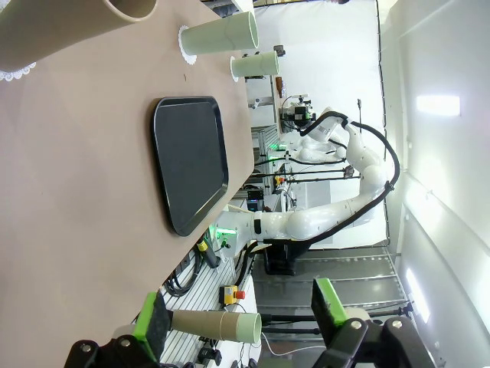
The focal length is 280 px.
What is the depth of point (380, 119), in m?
3.219
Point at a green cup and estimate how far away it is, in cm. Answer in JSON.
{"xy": [230, 34], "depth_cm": 52.1}
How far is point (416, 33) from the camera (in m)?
2.483
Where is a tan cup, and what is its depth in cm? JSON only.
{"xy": [38, 28], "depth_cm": 13.0}
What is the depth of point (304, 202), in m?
2.846
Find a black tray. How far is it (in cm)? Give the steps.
Location: (186, 124)
Opposite edges: (182, 97), (199, 222)
Apparent size = sqrt((199 - 182)**2 + (222 - 97)**2) = 126 px
True size ~ 26.3 cm
Distance from the camera = focal length * true size / apparent size = 280 * 26.3 / 126 = 58.4 cm
